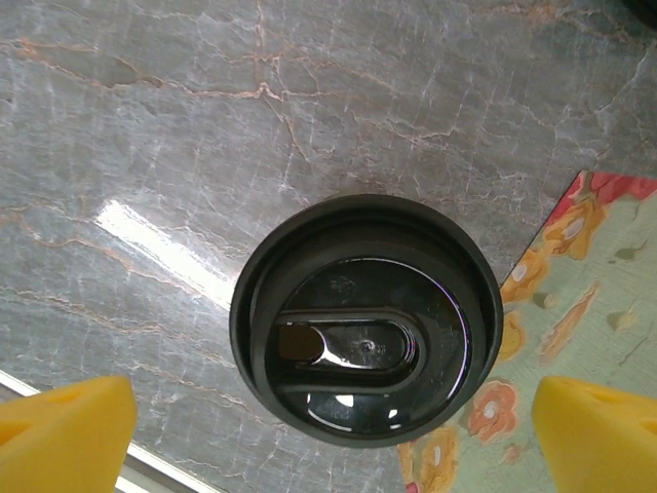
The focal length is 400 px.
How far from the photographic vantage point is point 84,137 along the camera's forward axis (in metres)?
0.220

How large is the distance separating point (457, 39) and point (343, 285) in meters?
0.164

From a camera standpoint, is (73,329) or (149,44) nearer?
(149,44)

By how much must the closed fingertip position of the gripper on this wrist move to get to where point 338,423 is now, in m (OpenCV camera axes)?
(0.001, 0.023, 0.035)

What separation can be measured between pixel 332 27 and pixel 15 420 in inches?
8.13

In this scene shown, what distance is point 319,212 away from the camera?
12.2cm

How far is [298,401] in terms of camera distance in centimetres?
12.5

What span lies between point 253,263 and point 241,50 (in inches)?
5.44

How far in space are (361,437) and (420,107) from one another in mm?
168

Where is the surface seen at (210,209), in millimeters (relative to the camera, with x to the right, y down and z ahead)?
(-70, -20, 231)

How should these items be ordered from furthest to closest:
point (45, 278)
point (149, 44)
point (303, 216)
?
point (45, 278), point (149, 44), point (303, 216)

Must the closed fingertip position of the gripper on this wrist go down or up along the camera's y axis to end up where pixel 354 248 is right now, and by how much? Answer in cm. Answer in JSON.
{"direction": "up", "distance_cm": 3.4}

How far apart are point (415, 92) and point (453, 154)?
0.040m

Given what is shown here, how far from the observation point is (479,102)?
21.8 centimetres

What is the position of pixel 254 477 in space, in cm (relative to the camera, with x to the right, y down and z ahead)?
(-5.5, 16.5, 28.0)

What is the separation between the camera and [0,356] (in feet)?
0.831

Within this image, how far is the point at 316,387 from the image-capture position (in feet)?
0.402

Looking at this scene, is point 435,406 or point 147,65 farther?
point 147,65

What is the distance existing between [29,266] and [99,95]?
0.112 m

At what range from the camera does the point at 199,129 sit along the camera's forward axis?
22.0cm

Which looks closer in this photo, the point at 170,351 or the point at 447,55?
the point at 447,55

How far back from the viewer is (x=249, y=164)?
22.5cm

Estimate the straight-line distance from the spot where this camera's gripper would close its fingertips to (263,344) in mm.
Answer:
30

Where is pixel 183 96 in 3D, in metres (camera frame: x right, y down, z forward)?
(-0.081, -0.079, 0.215)

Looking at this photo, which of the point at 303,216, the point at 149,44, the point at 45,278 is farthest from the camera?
the point at 45,278

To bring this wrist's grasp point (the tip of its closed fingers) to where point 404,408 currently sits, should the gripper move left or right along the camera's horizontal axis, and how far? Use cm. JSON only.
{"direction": "right", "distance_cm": 2.3}

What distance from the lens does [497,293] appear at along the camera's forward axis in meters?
0.127
